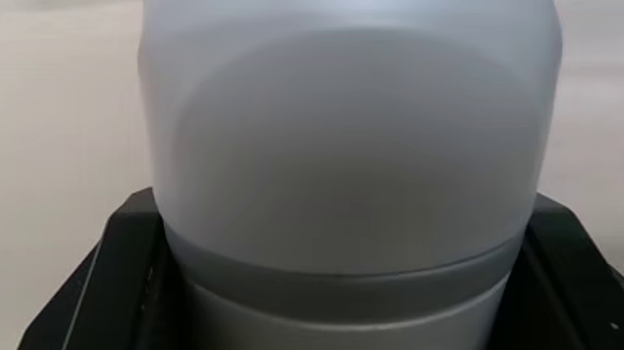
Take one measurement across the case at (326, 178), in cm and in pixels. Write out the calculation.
Real size ≈ 4.1 cm
Opposite edges: (151, 162), (535, 198)
Size in the image = √((535 − 151)² + (198 − 162)²) = 386 px
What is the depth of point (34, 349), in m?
0.062
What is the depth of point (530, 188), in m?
0.067
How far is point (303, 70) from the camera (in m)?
0.057
